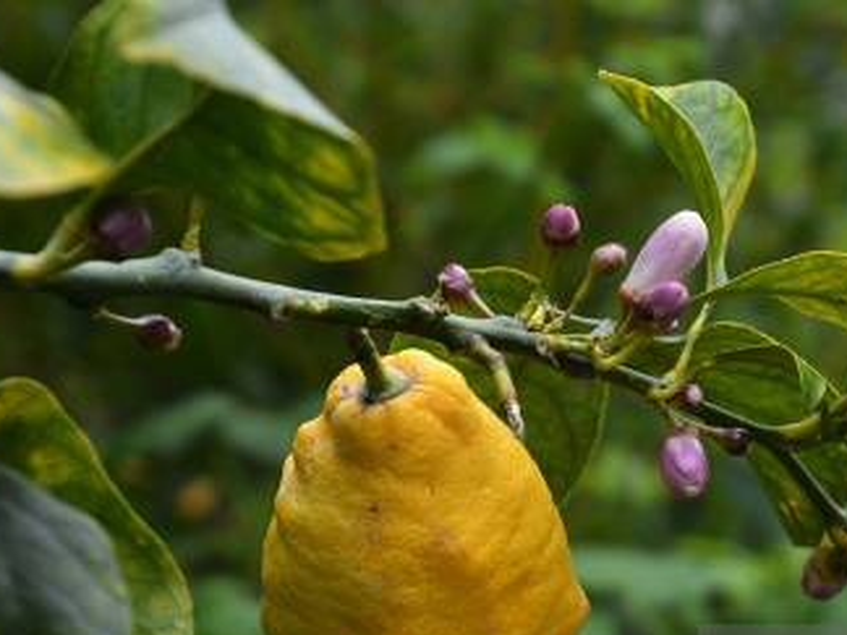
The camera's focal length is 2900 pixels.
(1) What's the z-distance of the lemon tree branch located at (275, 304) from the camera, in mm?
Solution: Close to 530 millimeters.
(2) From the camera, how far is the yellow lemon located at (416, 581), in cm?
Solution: About 56.6 centimeters.
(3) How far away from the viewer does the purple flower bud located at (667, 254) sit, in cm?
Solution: It's 57.8 centimeters away.
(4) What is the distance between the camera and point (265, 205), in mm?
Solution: 514 millimeters or so.
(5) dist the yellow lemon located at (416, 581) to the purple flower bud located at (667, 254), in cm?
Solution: About 8.3 centimeters, straight-line.
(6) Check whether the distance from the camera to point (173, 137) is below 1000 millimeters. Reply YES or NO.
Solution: YES
